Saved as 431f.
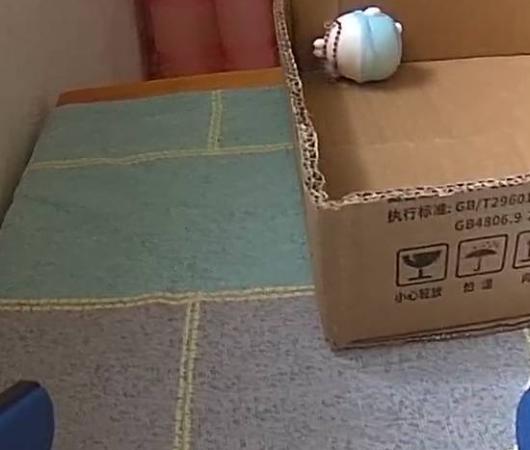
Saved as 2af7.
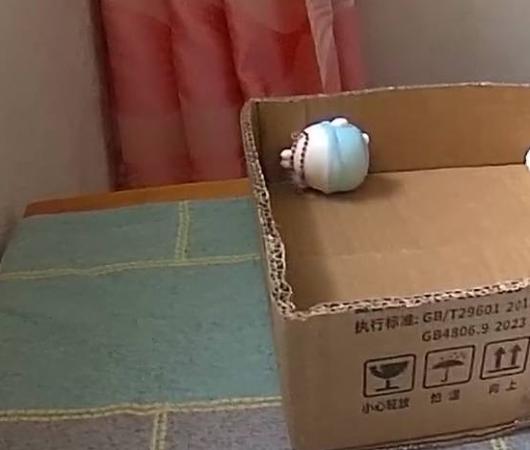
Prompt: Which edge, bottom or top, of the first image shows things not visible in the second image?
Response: bottom

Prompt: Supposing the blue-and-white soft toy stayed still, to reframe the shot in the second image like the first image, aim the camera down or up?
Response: down

